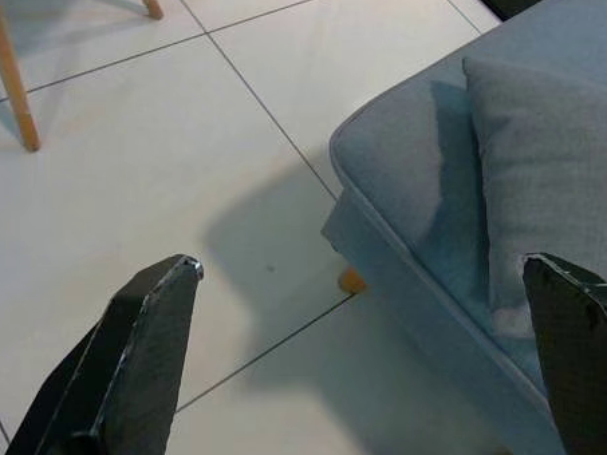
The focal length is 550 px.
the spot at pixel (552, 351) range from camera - 9.7 cm.
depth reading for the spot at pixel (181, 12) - 105.7 cm.
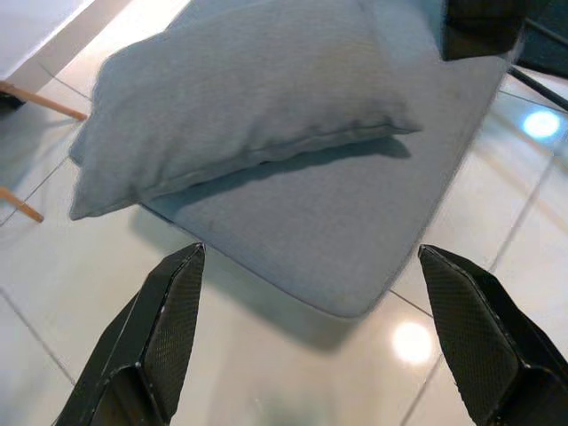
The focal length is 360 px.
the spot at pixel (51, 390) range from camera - 81.8 cm.
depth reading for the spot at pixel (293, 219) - 43.6 cm.
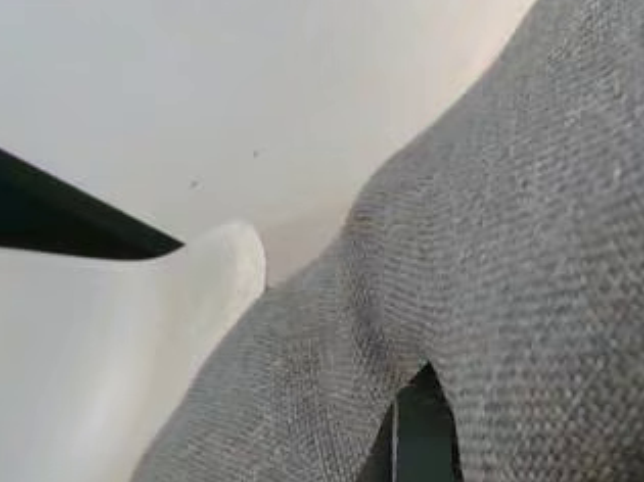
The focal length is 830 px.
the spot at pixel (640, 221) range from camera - 6.2 cm.
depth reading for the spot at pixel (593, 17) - 9.0 cm.
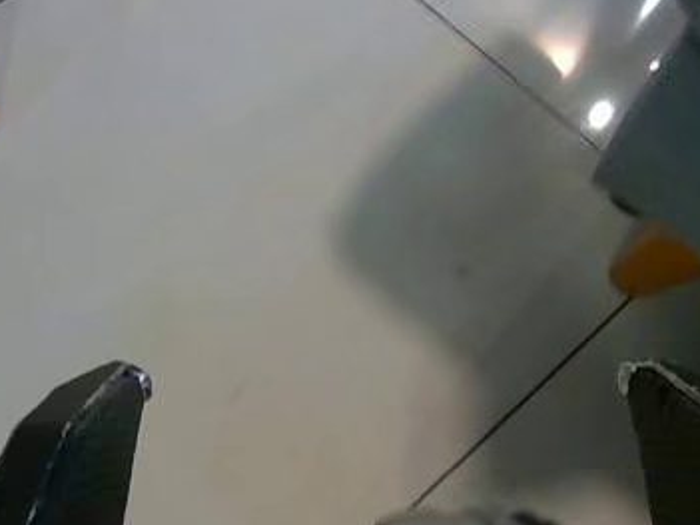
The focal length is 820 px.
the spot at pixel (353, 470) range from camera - 58.5 cm.
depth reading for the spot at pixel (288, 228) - 66.1 cm.
